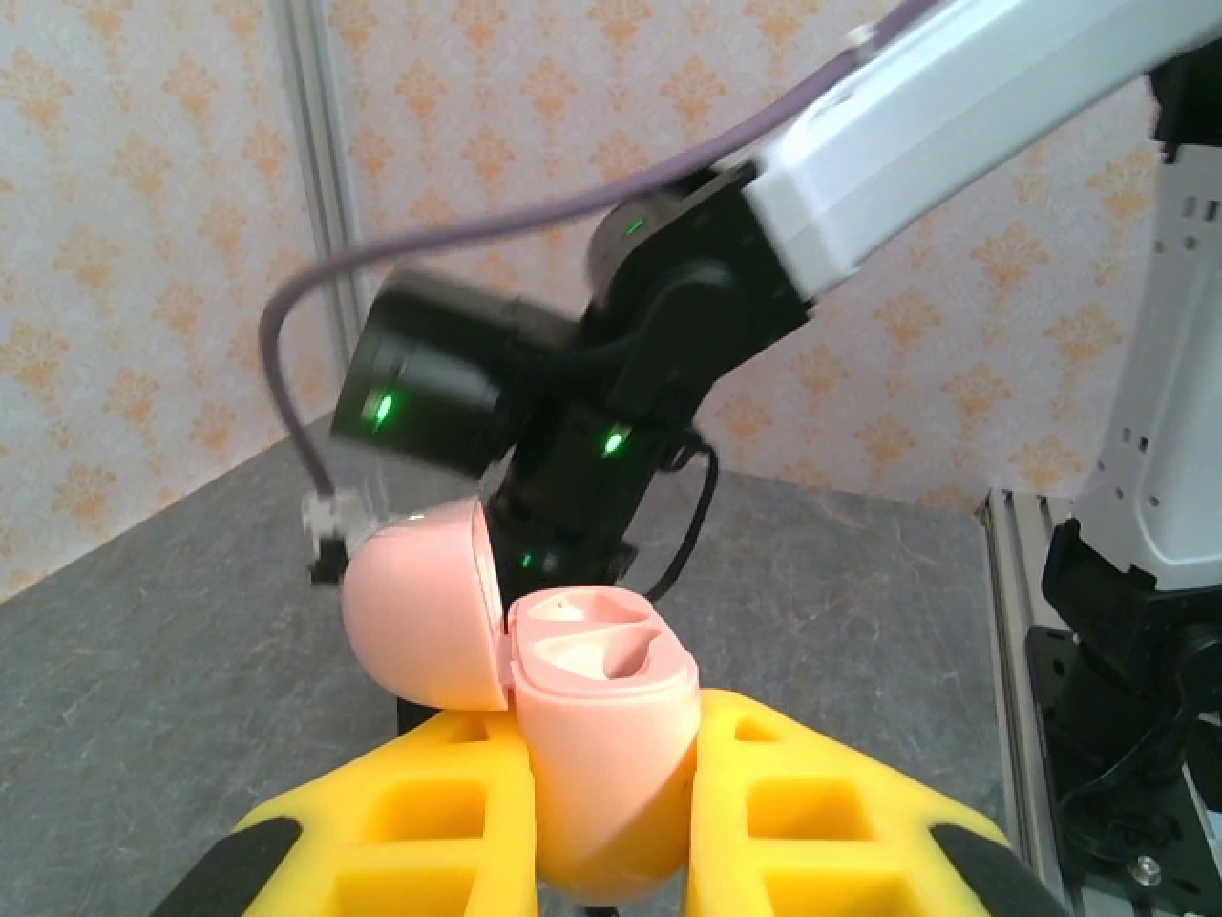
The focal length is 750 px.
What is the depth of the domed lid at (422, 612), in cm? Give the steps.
Real size ≈ 2.1 cm
Opposite edges: (405, 519), (440, 707)
Apparent size = √((440 − 405)² + (707 − 519)²) = 191 px
Depth = focal length × real size ÷ apparent size = 750 × 2.1 ÷ 191 = 8.2 cm
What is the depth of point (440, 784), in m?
0.069
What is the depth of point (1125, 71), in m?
0.242
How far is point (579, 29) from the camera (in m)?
0.677
